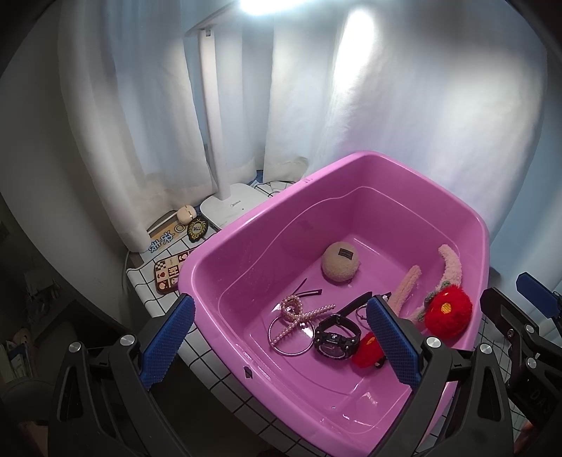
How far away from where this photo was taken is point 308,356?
0.926 ft

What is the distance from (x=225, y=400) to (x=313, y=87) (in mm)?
555

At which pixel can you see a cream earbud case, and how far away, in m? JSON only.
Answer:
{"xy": [185, 214], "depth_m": 0.456}

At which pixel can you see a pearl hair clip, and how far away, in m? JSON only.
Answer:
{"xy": [299, 313], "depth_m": 0.316}

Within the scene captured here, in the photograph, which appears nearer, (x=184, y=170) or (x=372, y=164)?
(x=372, y=164)

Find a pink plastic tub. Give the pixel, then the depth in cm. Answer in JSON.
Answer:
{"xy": [246, 246], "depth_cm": 22.2}

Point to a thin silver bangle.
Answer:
(291, 334)

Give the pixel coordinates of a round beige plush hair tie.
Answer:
[341,262]

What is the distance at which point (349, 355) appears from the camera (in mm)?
247

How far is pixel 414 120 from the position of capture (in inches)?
10.48

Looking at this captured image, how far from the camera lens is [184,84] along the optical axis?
273 millimetres

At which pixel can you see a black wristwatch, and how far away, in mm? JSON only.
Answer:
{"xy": [336, 338], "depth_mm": 250}

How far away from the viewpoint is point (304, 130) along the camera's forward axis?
1.431 ft

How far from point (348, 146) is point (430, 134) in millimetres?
151

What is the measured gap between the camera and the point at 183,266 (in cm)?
17.2

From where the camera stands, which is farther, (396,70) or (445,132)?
(445,132)

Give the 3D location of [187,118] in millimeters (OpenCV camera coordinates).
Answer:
(-169, -209, 320)

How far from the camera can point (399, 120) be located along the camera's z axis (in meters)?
0.277

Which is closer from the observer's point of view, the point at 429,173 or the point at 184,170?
the point at 429,173

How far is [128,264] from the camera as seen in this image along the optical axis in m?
0.398

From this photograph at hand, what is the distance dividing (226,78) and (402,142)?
336mm

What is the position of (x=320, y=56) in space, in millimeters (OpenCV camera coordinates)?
(73, -330, 293)

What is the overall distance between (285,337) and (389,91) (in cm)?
40.6
